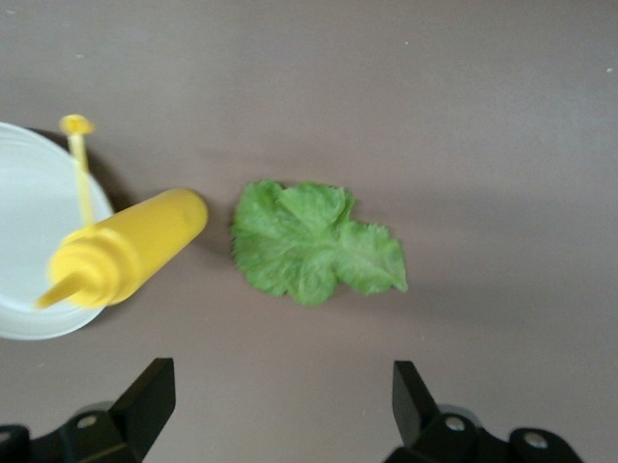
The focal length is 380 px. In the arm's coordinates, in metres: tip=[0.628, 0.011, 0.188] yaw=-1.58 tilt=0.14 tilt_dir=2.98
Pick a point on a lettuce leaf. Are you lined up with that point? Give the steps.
Lettuce leaf: at (299, 245)
Spot straight below the gripper: (301, 250)
Error right in the picture ≈ -0.001 m
Error up in the picture ≈ 0.005 m
Picture right, in the arm's axes = (cos(yaw), sin(yaw)) = (cos(-1.58), sin(-1.58)) = (-0.009, -1.000)
Picture up, in the arm's axes = (-sin(yaw), cos(yaw)) = (1.000, -0.009)
Move = error right * picture right + error up * picture up = -0.001 * (-0.009, -1.000) + 0.005 * (1.000, -0.009) = (0.005, 0.001) m
Goal = tip + move = (0.628, 0.011) + (0.005, 0.001) = (0.633, 0.012) m
Length of the move = sqrt(0.005^2 + 0.001^2) = 0.005 m
Lined up (within 0.02 m)? 0.005 < 0.02, so yes
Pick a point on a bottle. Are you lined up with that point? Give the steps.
Bottle: at (106, 259)
Spot straight below the gripper: (301, 250)
Error right in the picture ≈ -0.096 m
Error up in the picture ≈ 0.038 m (measured in the arm's xy plane; from this camera angle, the point appears below the landing spot)
Picture right, in the arm's axes = (cos(yaw), sin(yaw)) = (cos(-1.58), sin(-1.58)) = (-0.009, -1.000)
Picture up, in the arm's axes = (-sin(yaw), cos(yaw)) = (1.000, -0.009)
Move = error right * picture right + error up * picture up = -0.096 * (-0.009, -1.000) + 0.038 * (1.000, -0.009) = (0.039, 0.096) m
Goal = tip + move = (0.628, 0.011) + (0.039, 0.096) = (0.667, 0.107) m
Length of the move = sqrt(0.039^2 + 0.096^2) = 0.104 m
Lined up (within 0.02 m)? 0.104 >= 0.02, so no
